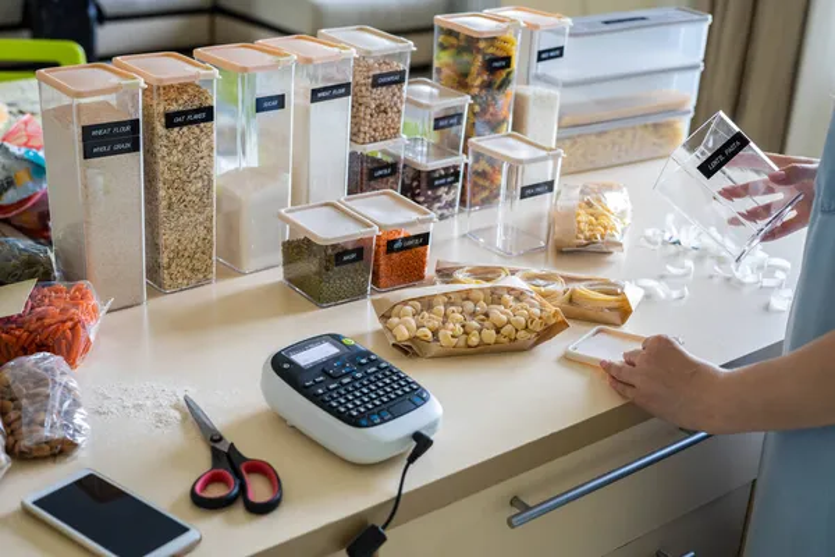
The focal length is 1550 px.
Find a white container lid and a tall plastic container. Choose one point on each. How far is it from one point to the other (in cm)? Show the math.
White container lid: at (366, 39), depth ≈ 190.2 cm
Tall plastic container: at (95, 176), depth ≈ 163.2 cm
Difference across the image ≈ 33.3 cm
Depth difference = 190.2 − 163.2 = 27.0 cm
Straight-line distance = √(difference across the image² + depth difference²) = √(33.3² + 27.0²) = 42.9 cm
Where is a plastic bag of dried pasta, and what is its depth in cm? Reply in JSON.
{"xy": [590, 217], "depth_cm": 193.5}
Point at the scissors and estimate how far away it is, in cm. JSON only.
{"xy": [230, 471], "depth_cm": 142.9}
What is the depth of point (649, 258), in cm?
192.5
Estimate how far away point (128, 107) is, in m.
1.631
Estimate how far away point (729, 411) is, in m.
1.502
